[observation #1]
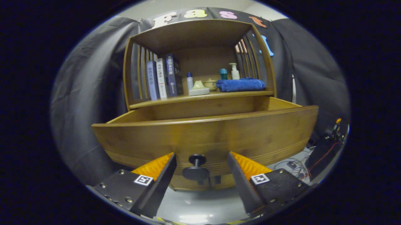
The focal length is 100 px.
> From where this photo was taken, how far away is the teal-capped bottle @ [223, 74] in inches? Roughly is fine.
Along the camera's viewing axis, the teal-capped bottle @ [223, 74] is 20 inches out.
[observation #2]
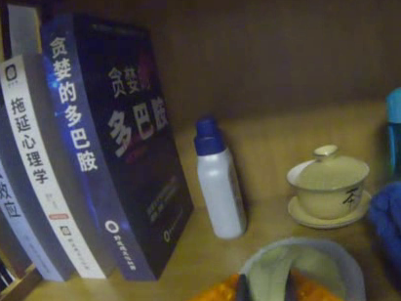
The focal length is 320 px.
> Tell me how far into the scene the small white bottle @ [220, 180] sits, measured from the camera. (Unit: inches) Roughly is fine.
The small white bottle @ [220, 180] has a depth from the camera of 12 inches.
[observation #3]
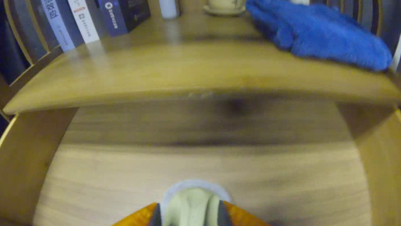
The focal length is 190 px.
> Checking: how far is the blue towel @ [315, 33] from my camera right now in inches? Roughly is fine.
The depth of the blue towel @ [315, 33] is 6 inches.
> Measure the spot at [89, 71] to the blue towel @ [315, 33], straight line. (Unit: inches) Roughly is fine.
As the crow flies, the spot at [89, 71] to the blue towel @ [315, 33] is 10 inches.
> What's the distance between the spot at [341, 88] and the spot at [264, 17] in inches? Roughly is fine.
The spot at [341, 88] and the spot at [264, 17] are 5 inches apart.
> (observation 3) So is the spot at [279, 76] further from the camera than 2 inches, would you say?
Yes
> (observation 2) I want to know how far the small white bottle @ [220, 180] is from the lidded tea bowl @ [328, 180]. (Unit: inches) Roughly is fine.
The distance of the small white bottle @ [220, 180] from the lidded tea bowl @ [328, 180] is about 4 inches.
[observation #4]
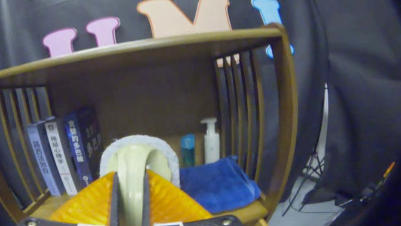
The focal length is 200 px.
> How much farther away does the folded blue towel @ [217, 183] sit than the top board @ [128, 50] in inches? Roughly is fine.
Along the optical axis, the folded blue towel @ [217, 183] is offset behind the top board @ [128, 50] by 8 inches.
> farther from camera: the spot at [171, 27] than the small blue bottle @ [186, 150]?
Yes
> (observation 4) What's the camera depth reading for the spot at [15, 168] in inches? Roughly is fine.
From where the picture was taken, the spot at [15, 168] is about 19 inches away.
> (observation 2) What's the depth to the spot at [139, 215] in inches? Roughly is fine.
The depth of the spot at [139, 215] is 11 inches.
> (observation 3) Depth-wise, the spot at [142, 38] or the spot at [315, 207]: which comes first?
Checking the spot at [142, 38] against the spot at [315, 207], the one with less depth is the spot at [315, 207].
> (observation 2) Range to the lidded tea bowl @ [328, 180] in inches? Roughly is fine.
The scene depth at the lidded tea bowl @ [328, 180] is 10 inches.
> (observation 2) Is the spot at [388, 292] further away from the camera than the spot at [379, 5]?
No
